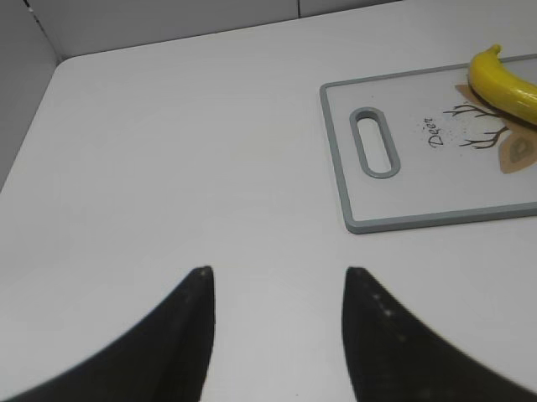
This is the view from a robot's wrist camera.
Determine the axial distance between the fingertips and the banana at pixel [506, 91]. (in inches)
13.2 in
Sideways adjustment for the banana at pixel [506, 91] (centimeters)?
23.8 cm right
